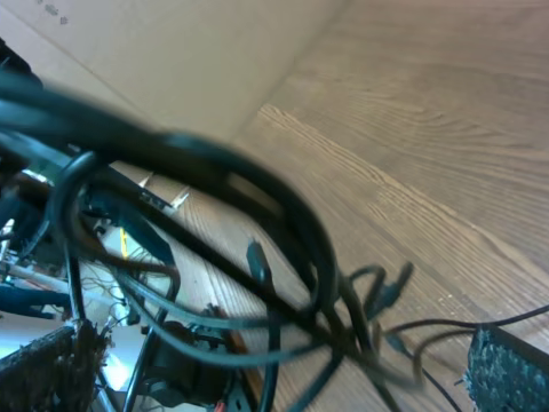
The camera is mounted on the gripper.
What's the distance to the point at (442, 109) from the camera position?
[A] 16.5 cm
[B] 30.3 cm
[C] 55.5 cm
C
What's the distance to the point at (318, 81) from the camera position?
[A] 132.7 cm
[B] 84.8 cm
B
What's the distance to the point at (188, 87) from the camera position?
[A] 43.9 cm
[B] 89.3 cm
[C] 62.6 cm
B
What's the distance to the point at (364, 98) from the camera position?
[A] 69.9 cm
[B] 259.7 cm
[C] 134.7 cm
A
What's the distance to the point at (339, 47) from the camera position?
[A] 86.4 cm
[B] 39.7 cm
A
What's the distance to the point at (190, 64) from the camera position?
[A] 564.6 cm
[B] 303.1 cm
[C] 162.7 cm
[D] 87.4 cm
D
